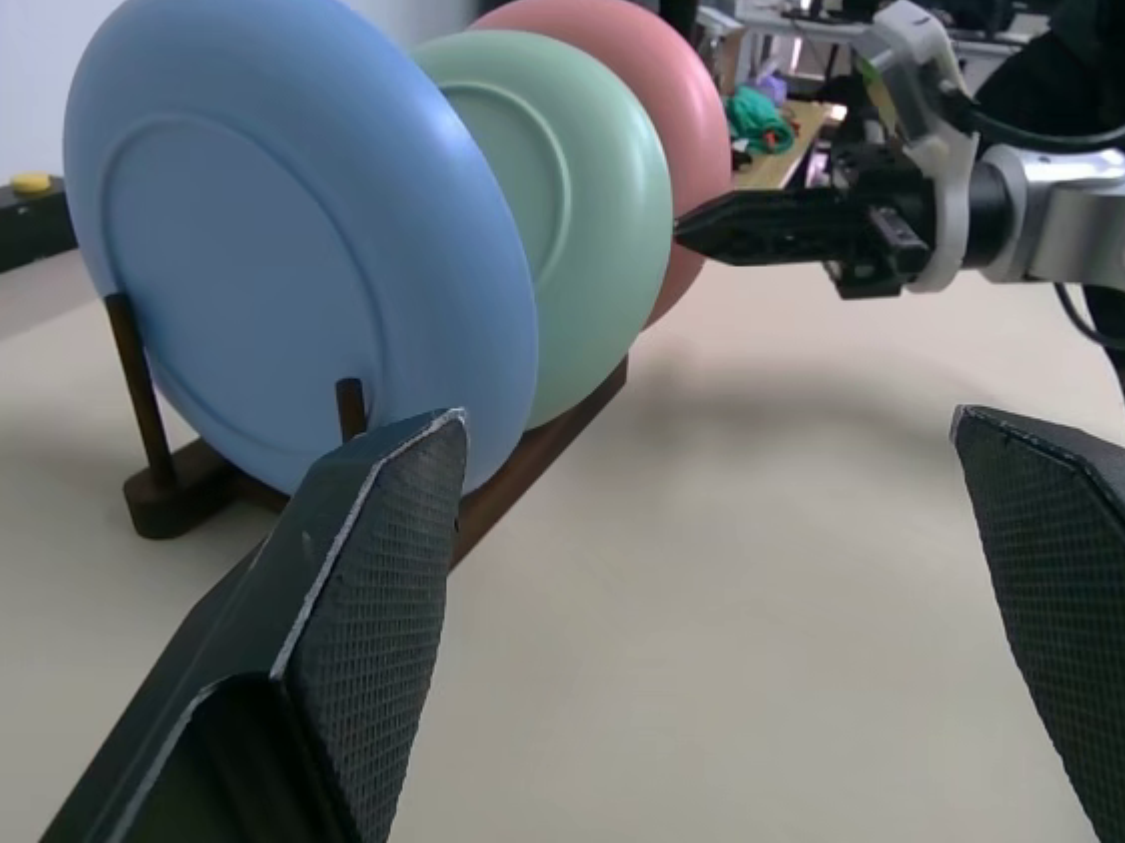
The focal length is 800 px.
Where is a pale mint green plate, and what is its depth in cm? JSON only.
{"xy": [569, 143], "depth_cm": 26.6}
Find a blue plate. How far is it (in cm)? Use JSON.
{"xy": [289, 201], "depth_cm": 21.0}
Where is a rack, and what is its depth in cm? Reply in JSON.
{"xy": [183, 487], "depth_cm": 28.9}
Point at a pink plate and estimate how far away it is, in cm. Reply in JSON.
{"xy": [605, 27], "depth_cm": 34.2}
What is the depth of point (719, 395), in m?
0.401
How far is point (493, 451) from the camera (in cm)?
23.9
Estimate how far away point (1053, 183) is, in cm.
33.2
